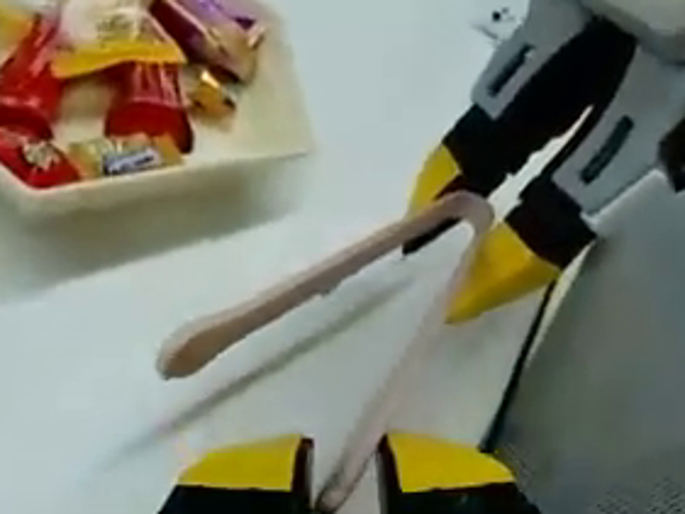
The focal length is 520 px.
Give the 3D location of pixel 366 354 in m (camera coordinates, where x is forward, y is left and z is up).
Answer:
(0.195, -0.009, -0.037)

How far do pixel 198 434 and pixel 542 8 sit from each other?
193mm

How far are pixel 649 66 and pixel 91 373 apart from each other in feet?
0.637

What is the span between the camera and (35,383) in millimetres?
121

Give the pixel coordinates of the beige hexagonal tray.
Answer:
(259, 154)

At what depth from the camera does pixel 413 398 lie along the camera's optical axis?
0.194 meters

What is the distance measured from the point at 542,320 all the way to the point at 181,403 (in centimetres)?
21.6

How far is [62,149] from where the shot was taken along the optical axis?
0.163 metres

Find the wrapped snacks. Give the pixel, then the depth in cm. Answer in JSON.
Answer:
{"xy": [84, 64], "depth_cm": 16.5}

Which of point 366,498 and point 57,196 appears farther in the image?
point 366,498

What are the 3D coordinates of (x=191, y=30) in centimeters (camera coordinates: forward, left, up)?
(21.3, 6.9, 10.2)

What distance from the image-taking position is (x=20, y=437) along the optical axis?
0.363ft

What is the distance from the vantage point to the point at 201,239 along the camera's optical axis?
185 millimetres

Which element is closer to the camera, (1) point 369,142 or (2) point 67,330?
(2) point 67,330

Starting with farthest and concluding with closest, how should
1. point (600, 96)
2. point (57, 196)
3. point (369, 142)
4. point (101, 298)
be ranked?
point (369, 142) > point (600, 96) > point (101, 298) > point (57, 196)

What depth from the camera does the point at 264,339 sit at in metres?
0.174

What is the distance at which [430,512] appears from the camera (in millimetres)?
77

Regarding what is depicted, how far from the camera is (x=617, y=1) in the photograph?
0.118m

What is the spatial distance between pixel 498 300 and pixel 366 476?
7.7cm
